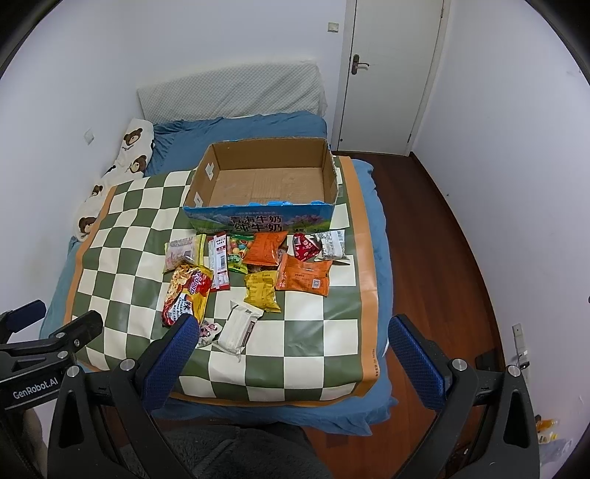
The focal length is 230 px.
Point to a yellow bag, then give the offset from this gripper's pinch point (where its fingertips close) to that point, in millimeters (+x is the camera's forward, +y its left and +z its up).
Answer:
(262, 291), offset (346, 67, -51)

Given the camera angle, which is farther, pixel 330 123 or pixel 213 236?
pixel 330 123

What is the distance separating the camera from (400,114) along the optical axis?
1747mm

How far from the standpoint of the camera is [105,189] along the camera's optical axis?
1.033m

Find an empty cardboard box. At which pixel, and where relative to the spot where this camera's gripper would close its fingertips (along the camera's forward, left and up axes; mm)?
[266,184], offset (501, 79, 225)

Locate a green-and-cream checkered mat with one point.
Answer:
(122, 240)

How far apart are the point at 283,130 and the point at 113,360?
5.255ft

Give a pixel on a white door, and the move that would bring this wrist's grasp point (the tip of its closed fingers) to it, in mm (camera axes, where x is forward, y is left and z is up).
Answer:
[391,70], offset (1235, -848, 1594)

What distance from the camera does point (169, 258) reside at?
50.4 centimetres

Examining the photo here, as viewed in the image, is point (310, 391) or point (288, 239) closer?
point (310, 391)

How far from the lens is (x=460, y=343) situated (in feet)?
3.733

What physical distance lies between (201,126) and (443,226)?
7.123 feet

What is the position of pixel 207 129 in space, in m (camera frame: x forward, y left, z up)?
(1.497, 0.664, 0.944)

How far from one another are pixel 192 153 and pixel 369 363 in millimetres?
1538

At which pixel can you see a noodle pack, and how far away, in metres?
[186,295], 0.421 metres

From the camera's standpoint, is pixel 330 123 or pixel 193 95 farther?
pixel 330 123

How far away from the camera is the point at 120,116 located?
113.9cm

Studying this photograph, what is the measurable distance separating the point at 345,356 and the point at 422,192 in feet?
6.466

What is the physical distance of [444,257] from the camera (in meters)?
1.486

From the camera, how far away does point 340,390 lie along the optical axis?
1.290 feet

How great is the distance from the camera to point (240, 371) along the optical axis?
38.3 centimetres

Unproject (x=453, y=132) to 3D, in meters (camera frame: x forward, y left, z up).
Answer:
(1.395, -1.381, 1.013)

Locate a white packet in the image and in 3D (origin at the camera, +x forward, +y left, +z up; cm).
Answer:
(240, 324), at (41.6, 10.3, -14.4)
